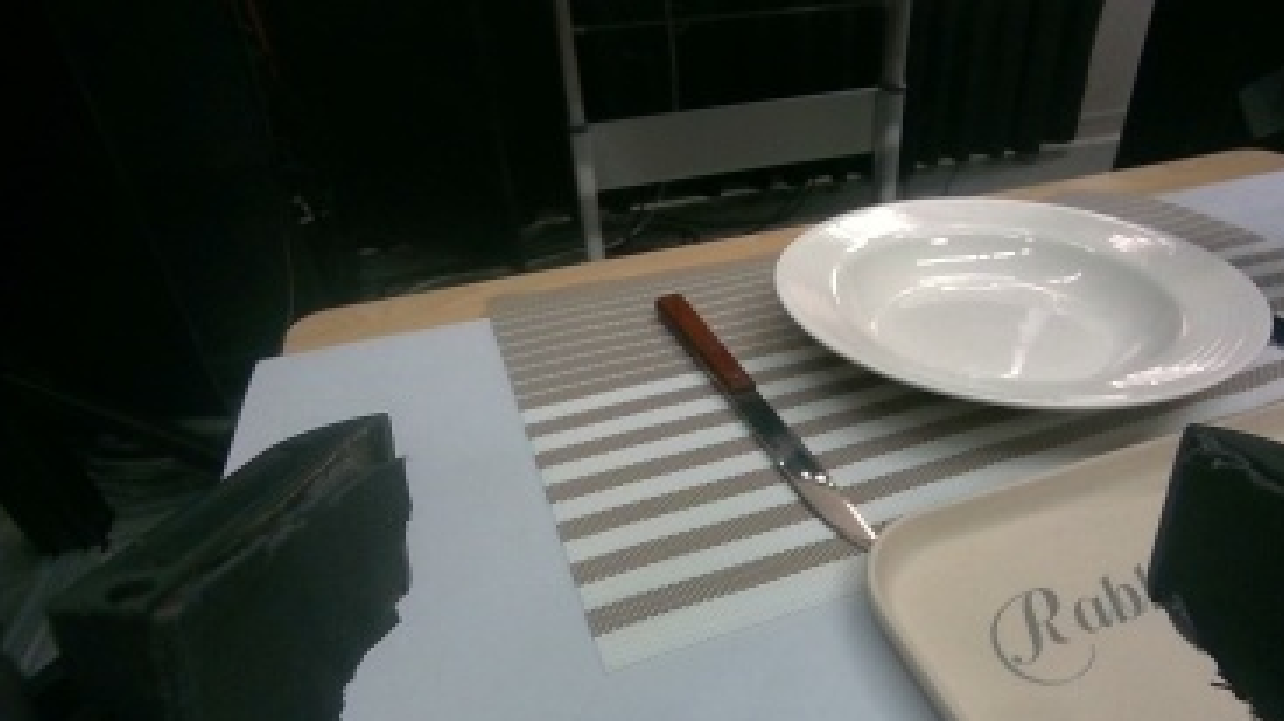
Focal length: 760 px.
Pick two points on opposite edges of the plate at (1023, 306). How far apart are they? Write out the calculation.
Physical size ~ 20.7 cm
Edges: (775, 273), (1268, 335)
Size in pixels = sqrt((1268 - 775)**2 + (335 - 273)**2) = 497 px
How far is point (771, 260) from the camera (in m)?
0.472
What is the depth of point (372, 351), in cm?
39.6
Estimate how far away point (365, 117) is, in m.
1.670
